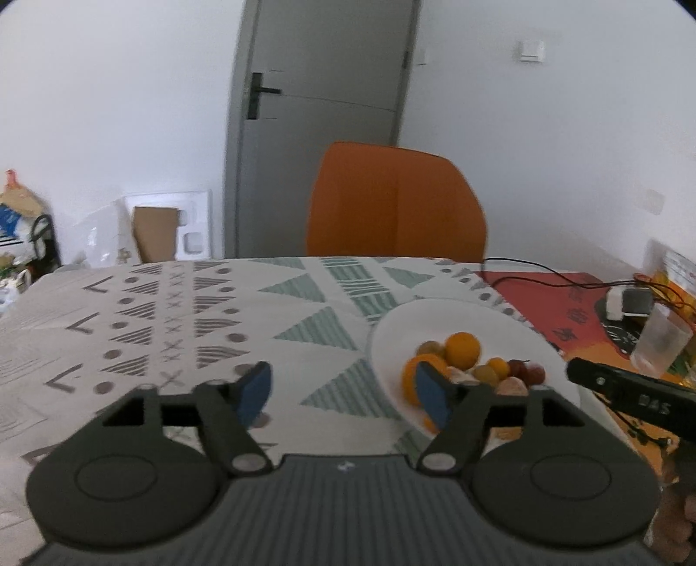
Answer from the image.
[request] whether the surface at x=306, y=301 is farther from the viewer than the surface at x=122, y=227
Yes or no?
[reply] no
[request] whether the surface at x=601, y=246 is farther from the viewer than the surface at x=352, y=331
Yes or no?
[reply] yes
[request] whether the surface at x=91, y=156 is farther from the viewer than the surface at x=166, y=348
Yes or no?
[reply] yes
[request] Looking at this photo, what's the depth of the surface at x=208, y=337? I need it in cm. Write numbers in words.
[reply] twenty-nine centimetres
[request] Using depth, how far is the surface at x=601, y=246 from the surface at x=122, y=227? I need it in cm. Write numbers in words.
[reply] one hundred eighty-two centimetres
[request] What's the distance between the surface at x=306, y=301 and the surface at x=91, y=156? I need it in cm. Write numbers in words.
[reply] one hundred fifty-six centimetres
